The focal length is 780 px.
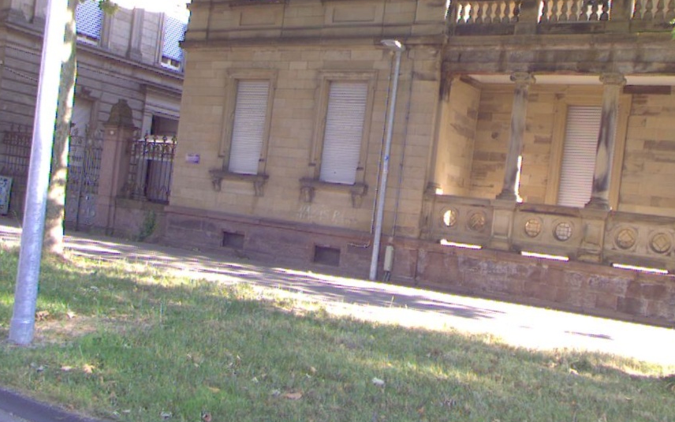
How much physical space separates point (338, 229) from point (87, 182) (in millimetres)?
8329

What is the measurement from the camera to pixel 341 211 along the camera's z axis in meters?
16.0

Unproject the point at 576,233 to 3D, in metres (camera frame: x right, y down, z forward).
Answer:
(4.19, 0.38, 13.39)

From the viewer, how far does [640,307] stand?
12.6 metres

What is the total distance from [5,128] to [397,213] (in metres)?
13.6

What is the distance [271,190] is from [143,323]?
9.14 meters

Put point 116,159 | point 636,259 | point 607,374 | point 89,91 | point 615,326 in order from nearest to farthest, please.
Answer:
point 607,374
point 615,326
point 636,259
point 116,159
point 89,91

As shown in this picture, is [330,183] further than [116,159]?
No

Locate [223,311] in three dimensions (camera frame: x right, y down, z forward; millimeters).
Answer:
(-1322, 1138, 9176)

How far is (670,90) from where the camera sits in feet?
47.0

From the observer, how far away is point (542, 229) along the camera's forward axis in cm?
1374

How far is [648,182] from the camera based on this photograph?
14.5 metres

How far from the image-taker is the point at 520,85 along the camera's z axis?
14189 mm

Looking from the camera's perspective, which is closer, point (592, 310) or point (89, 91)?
point (592, 310)

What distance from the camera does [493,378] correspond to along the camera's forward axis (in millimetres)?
6830

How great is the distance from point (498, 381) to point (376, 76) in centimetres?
983

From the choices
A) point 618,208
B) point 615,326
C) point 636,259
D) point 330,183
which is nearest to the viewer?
point 615,326

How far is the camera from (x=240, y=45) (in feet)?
58.3

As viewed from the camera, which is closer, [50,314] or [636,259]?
[50,314]

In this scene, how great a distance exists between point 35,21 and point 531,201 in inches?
632

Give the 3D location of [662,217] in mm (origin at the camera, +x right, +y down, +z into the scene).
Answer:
(5346, 98, 12526)

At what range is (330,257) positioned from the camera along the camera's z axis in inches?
645

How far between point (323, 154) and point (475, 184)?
328 centimetres
